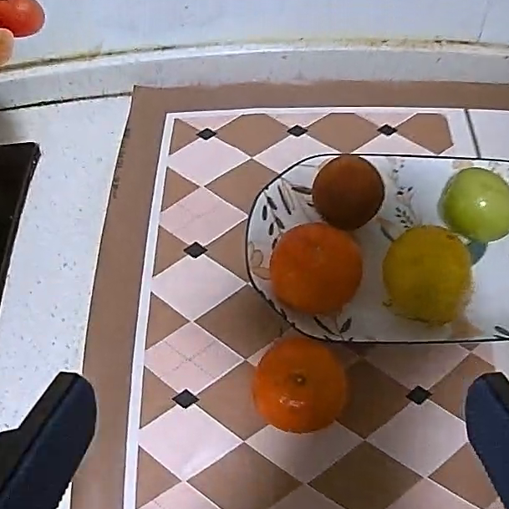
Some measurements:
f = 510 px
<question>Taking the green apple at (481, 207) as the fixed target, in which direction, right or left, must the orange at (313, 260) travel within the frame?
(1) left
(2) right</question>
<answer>2</answer>
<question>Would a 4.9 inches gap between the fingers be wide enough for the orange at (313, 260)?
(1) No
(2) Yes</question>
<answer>2</answer>
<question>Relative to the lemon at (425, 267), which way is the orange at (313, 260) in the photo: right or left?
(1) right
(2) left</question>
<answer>2</answer>
